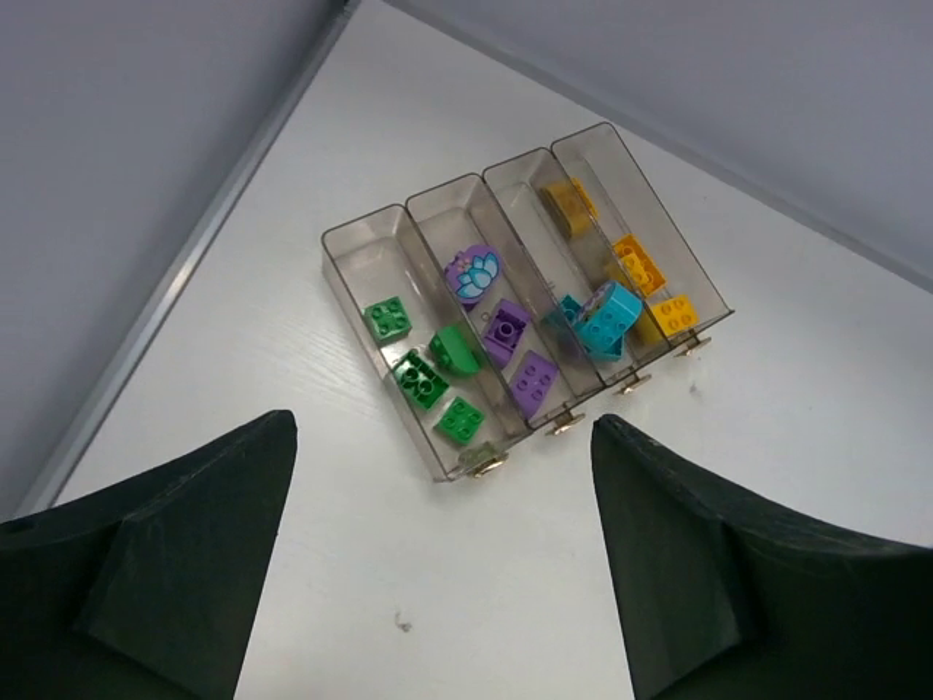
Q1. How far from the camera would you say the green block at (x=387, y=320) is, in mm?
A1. 495

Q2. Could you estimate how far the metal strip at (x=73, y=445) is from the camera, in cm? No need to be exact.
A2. 44

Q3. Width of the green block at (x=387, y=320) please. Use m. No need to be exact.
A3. 0.03

